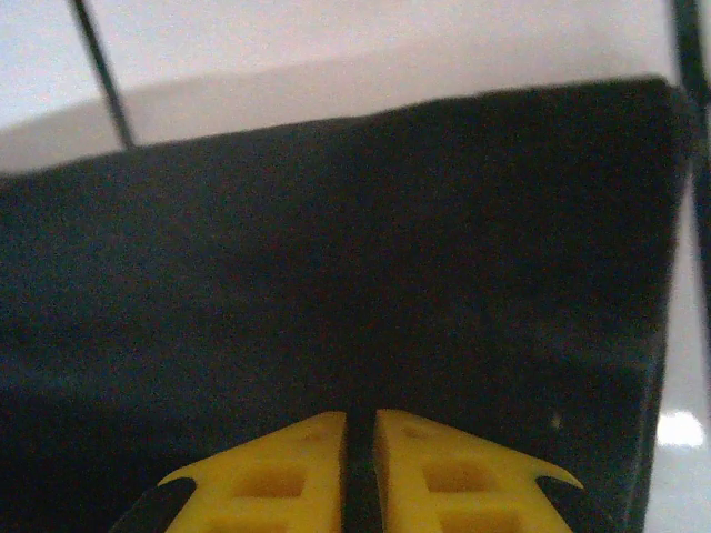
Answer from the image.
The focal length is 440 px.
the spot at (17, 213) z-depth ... 102 millimeters.
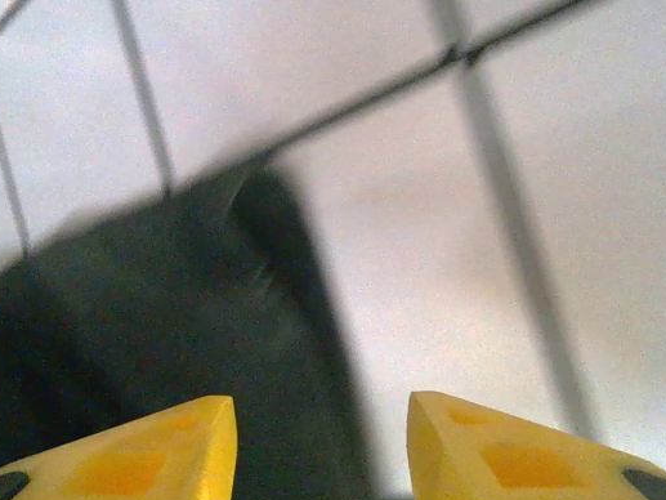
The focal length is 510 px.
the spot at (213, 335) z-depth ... 161 millimeters.
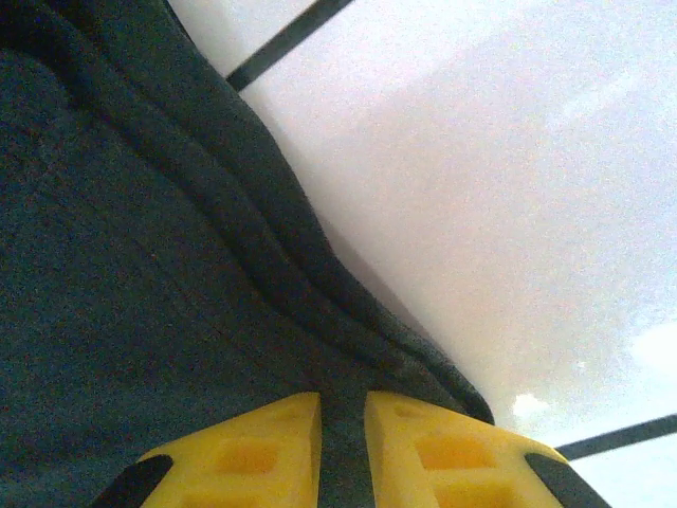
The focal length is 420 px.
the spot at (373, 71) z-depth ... 74 millimeters.
